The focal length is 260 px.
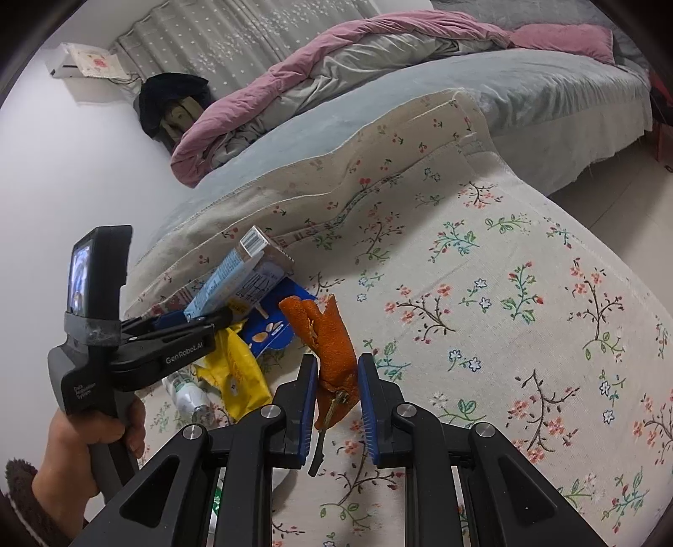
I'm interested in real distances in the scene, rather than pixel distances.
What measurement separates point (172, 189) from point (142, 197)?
0.47 m

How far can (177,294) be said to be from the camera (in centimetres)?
25.6

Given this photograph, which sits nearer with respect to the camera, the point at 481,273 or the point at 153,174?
the point at 481,273

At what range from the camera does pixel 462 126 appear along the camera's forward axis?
0.730 feet

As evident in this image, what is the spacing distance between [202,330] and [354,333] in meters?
0.12

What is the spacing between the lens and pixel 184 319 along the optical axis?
9.27 inches

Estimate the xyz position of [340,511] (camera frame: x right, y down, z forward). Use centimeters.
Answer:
(0.2, 13.9, 12.5)

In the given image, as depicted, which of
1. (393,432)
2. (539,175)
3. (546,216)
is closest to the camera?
(393,432)

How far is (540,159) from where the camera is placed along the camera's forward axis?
267 mm

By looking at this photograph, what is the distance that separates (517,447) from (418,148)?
276mm

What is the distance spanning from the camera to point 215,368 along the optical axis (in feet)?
0.77

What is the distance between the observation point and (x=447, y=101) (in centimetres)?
20.9

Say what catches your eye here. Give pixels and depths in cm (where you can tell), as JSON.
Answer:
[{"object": "carton", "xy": [236, 274], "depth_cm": 21.7}, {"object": "orange peel", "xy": [332, 333], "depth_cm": 12.1}, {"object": "bed", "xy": [526, 88]}]

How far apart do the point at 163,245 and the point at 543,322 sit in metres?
0.38

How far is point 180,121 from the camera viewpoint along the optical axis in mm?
1589

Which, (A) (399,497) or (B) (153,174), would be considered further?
(B) (153,174)

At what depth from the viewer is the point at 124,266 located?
12.0cm

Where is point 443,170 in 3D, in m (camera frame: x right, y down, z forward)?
(0.119, -0.143, 0.252)
